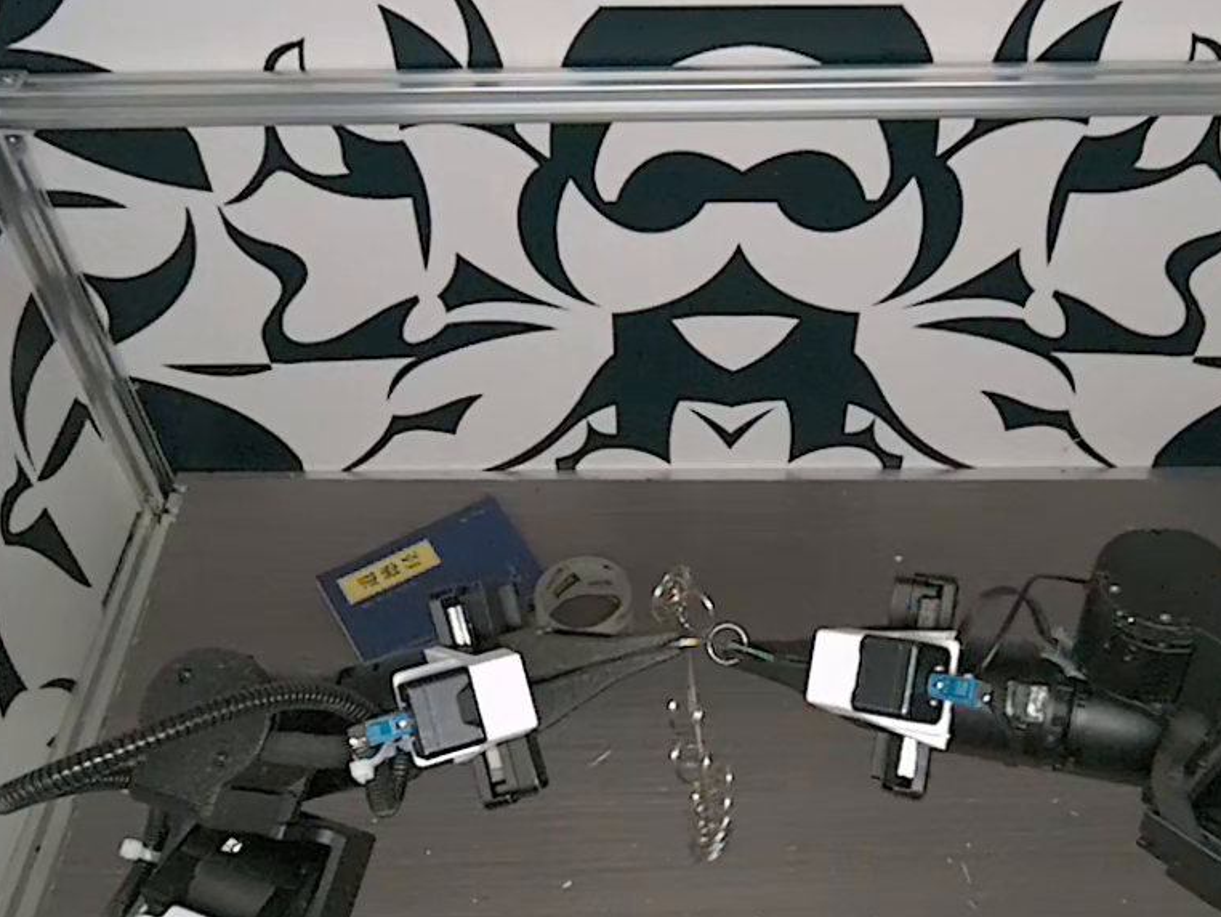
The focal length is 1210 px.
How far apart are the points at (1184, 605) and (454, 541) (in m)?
0.812
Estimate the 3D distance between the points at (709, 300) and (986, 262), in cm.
25.3
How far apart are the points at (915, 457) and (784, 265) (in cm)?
27.7
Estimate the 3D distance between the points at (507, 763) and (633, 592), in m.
0.551
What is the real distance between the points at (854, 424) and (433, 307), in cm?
42.7
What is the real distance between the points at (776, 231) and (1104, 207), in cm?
28.3
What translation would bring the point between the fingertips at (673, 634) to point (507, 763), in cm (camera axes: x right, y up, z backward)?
-7.3, -5.6, 2.5
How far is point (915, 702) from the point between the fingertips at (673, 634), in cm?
13.9
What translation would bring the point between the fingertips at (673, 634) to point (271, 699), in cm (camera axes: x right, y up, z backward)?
-16.0, -2.4, 7.5
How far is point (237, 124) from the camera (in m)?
0.979
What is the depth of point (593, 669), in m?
0.540
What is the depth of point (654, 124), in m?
0.990
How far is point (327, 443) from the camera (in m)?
1.250
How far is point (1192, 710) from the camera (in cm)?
48.0
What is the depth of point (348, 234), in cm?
105.7
